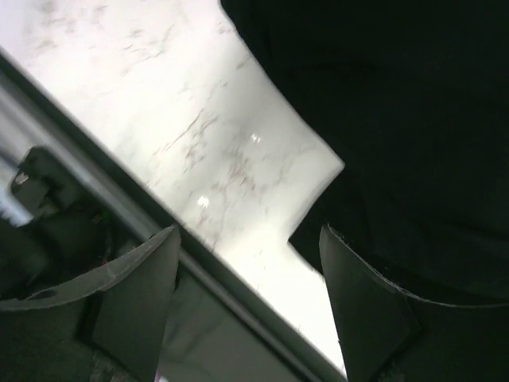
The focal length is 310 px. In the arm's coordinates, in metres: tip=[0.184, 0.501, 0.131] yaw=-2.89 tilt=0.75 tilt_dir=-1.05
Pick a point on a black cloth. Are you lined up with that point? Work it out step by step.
Black cloth: at (400, 81)
Spot straight below the gripper: (284, 196)
Offset right in the picture ~ 0.082 m
Offset up in the picture ~ 0.085 m
Picture right, in the arm's axes = (cos(yaw), sin(yaw)) = (cos(-2.89), sin(-2.89)) = (-0.969, -0.249)
Picture up, in the arm's axes = (-sin(yaw), cos(yaw)) = (0.249, -0.969)
Move = offset right * picture right + offset up * picture up = 0.082 * (-0.969, -0.249) + 0.085 * (0.249, -0.969) = (-0.058, -0.103) m
Target = tip + move = (0.184, 0.501) + (-0.058, -0.103) = (0.126, 0.398) m
Length of the move = sqrt((-0.058)**2 + (-0.103)**2) = 0.118 m
Lined up (within 0.02 m)? 0.118 >= 0.02, so no
